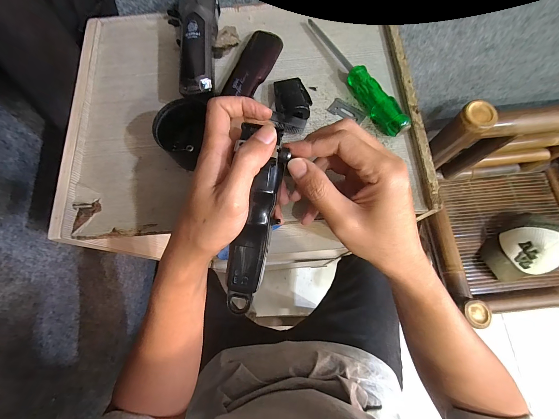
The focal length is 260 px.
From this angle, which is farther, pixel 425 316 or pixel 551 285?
pixel 551 285

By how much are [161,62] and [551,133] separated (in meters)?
0.867

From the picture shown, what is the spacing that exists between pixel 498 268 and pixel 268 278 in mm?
786

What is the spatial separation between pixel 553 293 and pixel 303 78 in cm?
96.8

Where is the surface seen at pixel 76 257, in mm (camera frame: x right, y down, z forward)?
(-341, 81, 431)

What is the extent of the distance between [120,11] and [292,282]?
3.229ft

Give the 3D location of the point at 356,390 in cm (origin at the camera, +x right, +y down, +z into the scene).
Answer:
(12.9, 30.2, 42.8)

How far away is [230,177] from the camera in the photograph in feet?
0.625

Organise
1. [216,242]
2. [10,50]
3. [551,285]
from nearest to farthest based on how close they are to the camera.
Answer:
[216,242]
[10,50]
[551,285]

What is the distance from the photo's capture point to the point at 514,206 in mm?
821

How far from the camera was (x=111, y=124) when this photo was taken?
307 millimetres

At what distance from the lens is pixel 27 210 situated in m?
0.352

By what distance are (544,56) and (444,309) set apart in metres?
0.592

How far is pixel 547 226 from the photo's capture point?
0.692 m

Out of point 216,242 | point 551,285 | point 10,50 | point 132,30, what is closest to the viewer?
point 216,242

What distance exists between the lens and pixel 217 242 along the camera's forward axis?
205 millimetres

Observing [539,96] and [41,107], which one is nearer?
[41,107]

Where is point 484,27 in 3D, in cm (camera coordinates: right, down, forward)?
(34.6, -30.9, 43.4)

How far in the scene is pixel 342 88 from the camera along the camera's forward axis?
30.7 cm

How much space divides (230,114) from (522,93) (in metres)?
0.736

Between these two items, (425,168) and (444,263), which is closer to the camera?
(425,168)

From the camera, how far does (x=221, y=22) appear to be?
337 millimetres

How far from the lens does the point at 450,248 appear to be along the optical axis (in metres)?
0.688
